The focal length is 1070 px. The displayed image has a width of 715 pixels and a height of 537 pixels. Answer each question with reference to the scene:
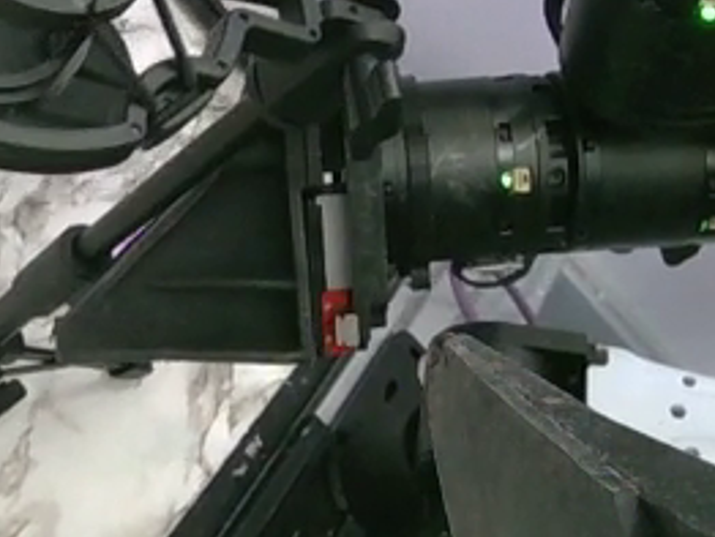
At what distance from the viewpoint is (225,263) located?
31.7 centimetres

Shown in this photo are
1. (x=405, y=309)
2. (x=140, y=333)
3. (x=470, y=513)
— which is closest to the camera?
(x=470, y=513)

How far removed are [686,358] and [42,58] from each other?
71.1 centimetres

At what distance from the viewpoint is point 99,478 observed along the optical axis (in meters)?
0.484

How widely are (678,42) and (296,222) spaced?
108 mm

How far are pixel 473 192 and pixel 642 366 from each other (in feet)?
0.698

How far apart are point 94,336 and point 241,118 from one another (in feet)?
0.283

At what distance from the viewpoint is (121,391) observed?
0.508 m

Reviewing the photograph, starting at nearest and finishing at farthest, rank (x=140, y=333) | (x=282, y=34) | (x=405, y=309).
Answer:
(x=282, y=34) → (x=140, y=333) → (x=405, y=309)

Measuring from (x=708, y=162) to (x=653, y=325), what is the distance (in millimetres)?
533

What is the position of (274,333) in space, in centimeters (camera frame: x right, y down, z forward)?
(-2.5, 2.0, 32.3)

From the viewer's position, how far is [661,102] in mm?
289

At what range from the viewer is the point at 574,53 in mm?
290

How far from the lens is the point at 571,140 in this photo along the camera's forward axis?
303mm

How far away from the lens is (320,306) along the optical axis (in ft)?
1.012

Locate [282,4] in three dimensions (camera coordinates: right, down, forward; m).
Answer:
(-0.017, -0.058, 0.235)

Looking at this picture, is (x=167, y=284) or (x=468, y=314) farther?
(x=468, y=314)

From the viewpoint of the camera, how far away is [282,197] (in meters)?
0.310

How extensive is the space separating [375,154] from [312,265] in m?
0.038

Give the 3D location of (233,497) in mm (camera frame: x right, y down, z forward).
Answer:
(-62, 113, 530)

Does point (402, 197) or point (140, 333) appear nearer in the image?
point (402, 197)

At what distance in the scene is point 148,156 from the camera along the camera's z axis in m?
0.574

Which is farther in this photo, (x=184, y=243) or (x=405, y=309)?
(x=405, y=309)
